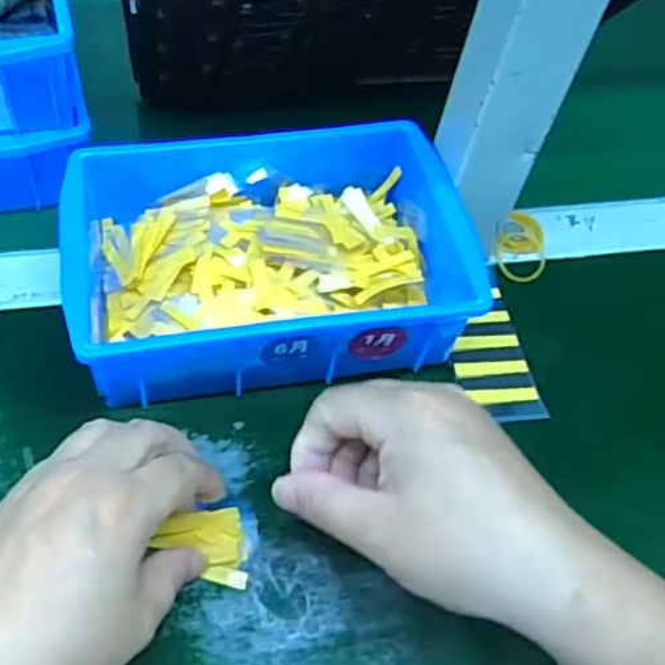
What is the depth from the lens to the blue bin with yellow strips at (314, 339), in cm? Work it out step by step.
Edge pixels: (60, 285), (481, 244)
True span parallel to the image plane ≈ 23.0 cm
Apparent span = sqrt((481 - 60)^2 + (285 - 244)^2) = 423 px
Focal length ≈ 740 px
Distance = focal length * true span / apparent span = 740 * 23.0 / 423 = 40.2 cm
